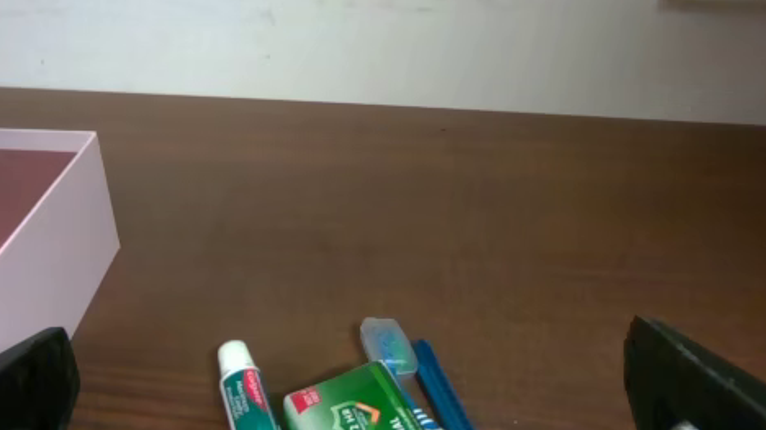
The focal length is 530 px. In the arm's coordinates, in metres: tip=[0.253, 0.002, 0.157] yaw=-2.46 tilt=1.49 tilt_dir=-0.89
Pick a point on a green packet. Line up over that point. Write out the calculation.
Green packet: pixel (347, 414)
Spot straight below the gripper: below the image
Offset right in the image ≈ 0.013 m
Offset up in the image ≈ 0.089 m
Image right, in the arm's axes = (cos(yaw), sin(yaw)) = (cos(-2.46), sin(-2.46)) = (-0.777, -0.630)
Image up, in the arm's axes = (-sin(yaw), cos(yaw)) = (0.630, -0.777)
Move = offset right · image right + offset up · image up = 0.013 · (-0.777, -0.630) + 0.089 · (0.630, -0.777) = (0.046, -0.077) m
New position = tip + move = (0.253, 0.002) + (0.046, -0.077) = (0.299, -0.075) m
Distance to move = √(0.046² + (-0.077)²) = 0.090 m
Already lined up (within 0.02 m)? 0.090 ≥ 0.02, so no
